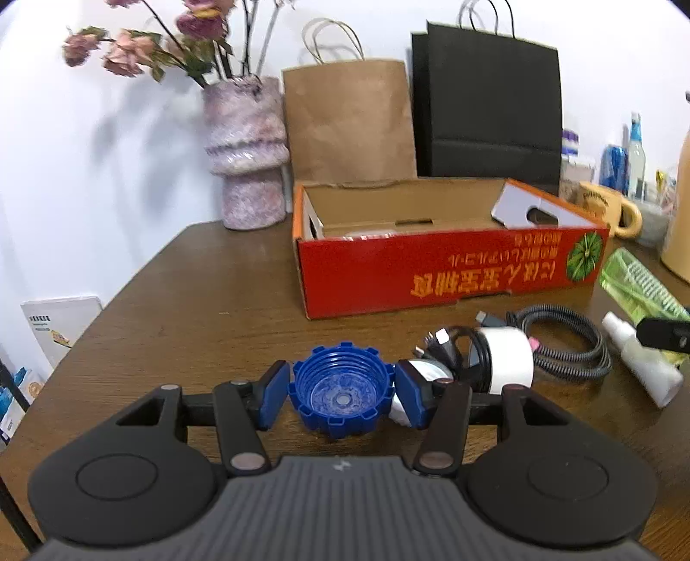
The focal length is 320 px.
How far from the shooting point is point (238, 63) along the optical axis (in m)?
0.46

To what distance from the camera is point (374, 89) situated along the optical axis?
44.9cm

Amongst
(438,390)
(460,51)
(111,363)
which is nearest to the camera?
(438,390)

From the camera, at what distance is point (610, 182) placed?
54.5 cm

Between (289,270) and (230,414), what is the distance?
0.28m

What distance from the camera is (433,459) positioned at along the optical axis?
0.197 ft

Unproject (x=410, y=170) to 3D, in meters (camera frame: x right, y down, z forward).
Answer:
(0.112, -0.195, 0.502)

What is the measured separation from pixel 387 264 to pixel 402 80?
0.39 metres

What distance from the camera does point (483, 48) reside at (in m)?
0.37

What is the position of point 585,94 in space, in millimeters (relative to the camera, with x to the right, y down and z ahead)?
(560, -448, 479)

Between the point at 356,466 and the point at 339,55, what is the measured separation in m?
0.61

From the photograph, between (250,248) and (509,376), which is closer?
(509,376)

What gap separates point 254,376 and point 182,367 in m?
0.06

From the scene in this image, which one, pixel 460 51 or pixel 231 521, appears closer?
pixel 231 521

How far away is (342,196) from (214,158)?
0.21 metres

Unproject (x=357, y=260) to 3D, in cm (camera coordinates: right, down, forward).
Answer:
(1.1, -2.1, 24.3)

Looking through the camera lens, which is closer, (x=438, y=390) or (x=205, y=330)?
(x=438, y=390)

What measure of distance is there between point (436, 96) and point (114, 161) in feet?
2.11

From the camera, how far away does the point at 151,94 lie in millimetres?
468

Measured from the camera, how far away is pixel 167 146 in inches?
20.67

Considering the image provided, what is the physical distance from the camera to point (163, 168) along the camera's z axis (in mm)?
546

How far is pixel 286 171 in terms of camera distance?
0.55m

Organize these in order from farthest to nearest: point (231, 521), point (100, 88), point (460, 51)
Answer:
point (100, 88) → point (460, 51) → point (231, 521)
